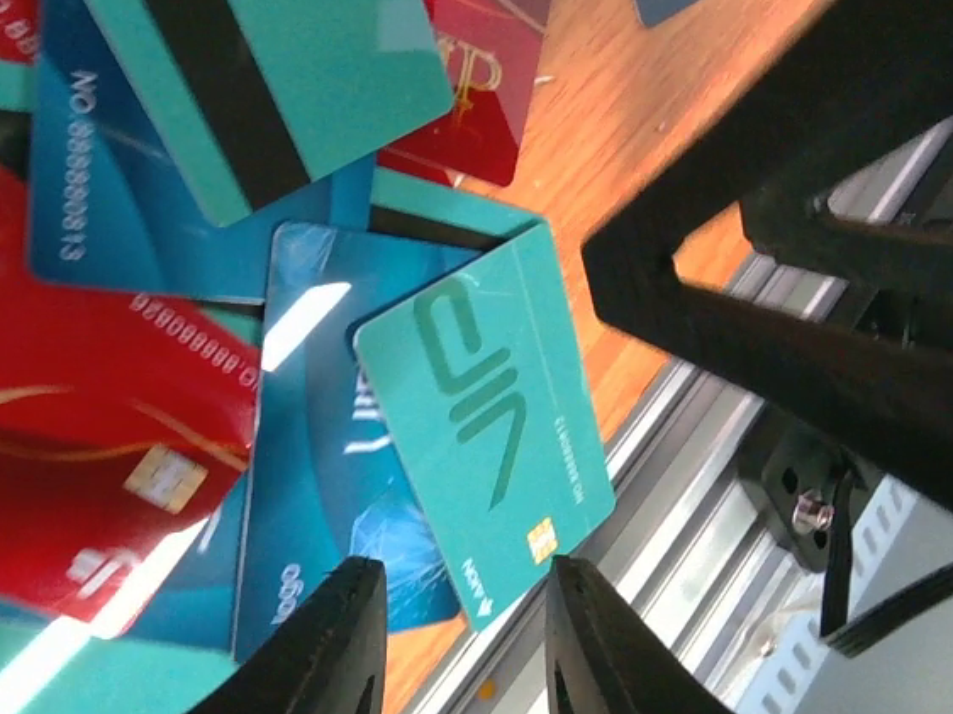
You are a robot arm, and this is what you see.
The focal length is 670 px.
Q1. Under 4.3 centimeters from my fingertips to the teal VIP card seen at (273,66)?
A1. Nope.

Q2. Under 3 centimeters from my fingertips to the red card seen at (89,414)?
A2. Nope.

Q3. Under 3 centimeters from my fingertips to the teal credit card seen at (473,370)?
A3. Nope.

